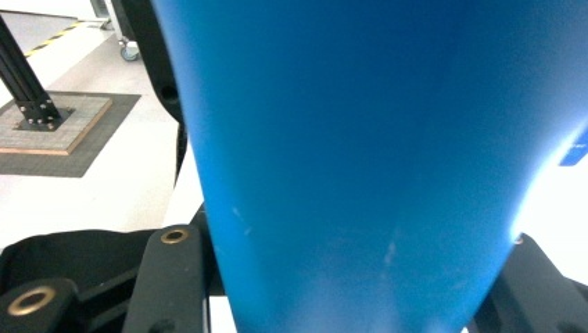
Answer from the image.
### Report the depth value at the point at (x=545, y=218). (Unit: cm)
~24.7 cm

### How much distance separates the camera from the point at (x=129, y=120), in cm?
~141.2 cm

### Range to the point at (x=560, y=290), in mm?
~61 mm

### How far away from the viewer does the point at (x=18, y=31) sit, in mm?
~2100 mm

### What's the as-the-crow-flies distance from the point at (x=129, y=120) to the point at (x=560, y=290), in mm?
~1602 mm

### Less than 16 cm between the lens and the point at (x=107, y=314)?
Yes

